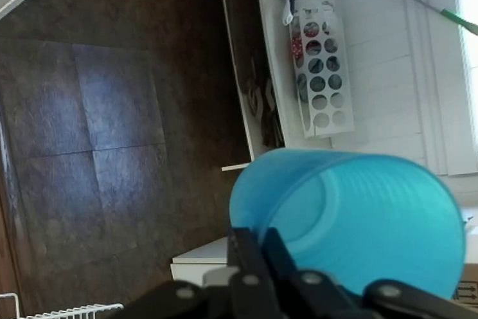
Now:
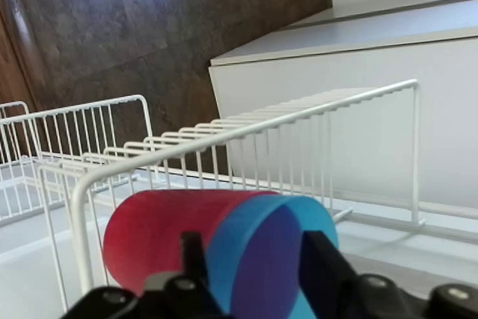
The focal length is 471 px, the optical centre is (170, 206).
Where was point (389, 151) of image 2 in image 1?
out of view
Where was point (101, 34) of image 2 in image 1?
[83, 236]
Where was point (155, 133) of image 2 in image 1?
out of view
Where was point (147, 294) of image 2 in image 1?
on the gripper
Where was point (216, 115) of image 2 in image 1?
hidden
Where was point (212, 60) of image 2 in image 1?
[174, 258]
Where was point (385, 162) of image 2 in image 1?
out of view
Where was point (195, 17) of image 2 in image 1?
[161, 224]
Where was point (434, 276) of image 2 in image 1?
out of view
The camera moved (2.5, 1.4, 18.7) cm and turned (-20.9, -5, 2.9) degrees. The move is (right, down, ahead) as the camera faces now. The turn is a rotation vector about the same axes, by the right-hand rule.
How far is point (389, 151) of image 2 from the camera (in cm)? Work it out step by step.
Match in image 1: out of view, so can't triangulate
Depth by eye ≈ 101.4 cm
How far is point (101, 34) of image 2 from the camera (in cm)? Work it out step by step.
Match in image 1: (83, 236)
Lens distortion: small
Corrected for the turn = (83, 236) rotated by (20.9, 5, -2.9) degrees = (120, 64)
Shift in y = 64 − 34 = 30 px
Pixels from centre = 64 − 206 = -142 px
Depth = (focal length × move down − pixels from centre × move ahead) ÷ shift = (471 × 1.4 − (-142) × 18.7) ÷ 30 = (659.4 − (-2655.4)) ÷ 30 = 3314.8 ÷ 30 = 110.5 cm
